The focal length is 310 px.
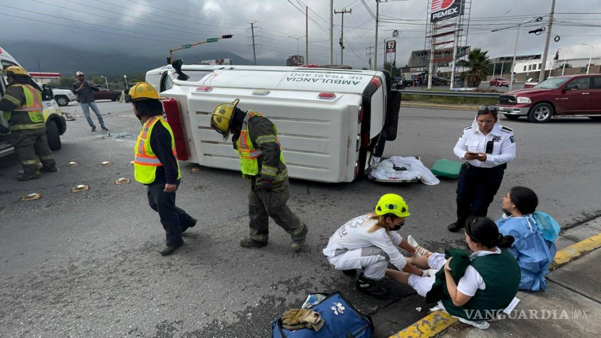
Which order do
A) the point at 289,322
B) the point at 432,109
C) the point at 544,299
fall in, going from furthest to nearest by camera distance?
the point at 432,109 > the point at 544,299 > the point at 289,322

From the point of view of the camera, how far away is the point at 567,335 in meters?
2.09

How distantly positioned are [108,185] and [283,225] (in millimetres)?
3581

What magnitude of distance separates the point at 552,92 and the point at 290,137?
10417mm

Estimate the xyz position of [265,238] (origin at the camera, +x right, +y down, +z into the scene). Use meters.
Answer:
(-0.38, 0.75, 3.33)

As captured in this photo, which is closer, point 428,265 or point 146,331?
point 146,331

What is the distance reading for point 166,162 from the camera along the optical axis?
9.72 feet

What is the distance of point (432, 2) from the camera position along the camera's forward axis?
35.8m

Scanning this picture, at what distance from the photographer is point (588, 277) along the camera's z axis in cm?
269

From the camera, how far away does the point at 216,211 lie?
4234 millimetres

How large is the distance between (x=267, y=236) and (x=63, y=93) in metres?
22.8

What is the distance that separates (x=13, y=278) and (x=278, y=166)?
2.67m

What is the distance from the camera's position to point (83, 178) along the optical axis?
5.48 meters

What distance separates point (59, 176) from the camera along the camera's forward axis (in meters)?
5.60

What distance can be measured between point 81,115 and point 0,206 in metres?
11.3

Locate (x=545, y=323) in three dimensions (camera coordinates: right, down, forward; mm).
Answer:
(1743, 1101, 2205)

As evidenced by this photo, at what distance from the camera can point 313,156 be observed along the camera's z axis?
15.0 ft

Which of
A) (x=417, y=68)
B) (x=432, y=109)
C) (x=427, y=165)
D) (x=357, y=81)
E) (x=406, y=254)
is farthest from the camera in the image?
(x=417, y=68)

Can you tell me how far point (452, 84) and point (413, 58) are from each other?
3823 cm

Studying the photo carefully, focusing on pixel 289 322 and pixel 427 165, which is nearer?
pixel 289 322

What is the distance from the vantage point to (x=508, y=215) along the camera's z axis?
2.69m

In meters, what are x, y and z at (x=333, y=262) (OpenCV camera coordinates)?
(0.29, 0.82, 2.74)
